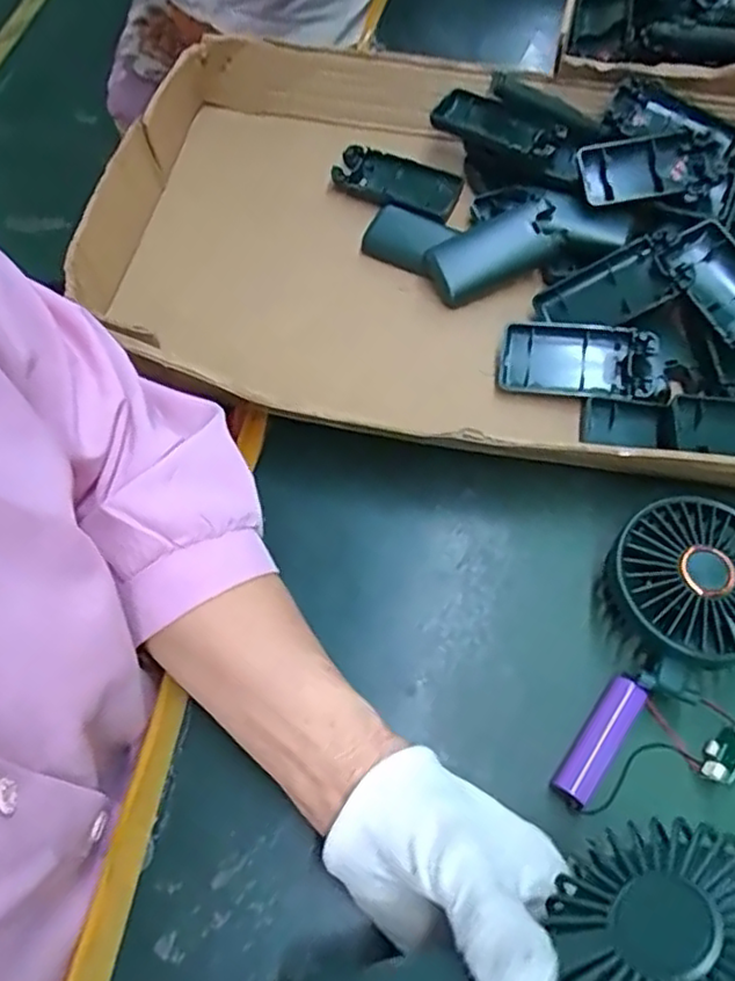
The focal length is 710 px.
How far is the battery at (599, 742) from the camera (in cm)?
35.3
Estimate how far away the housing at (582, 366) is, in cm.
44.9
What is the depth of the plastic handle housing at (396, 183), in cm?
53.0
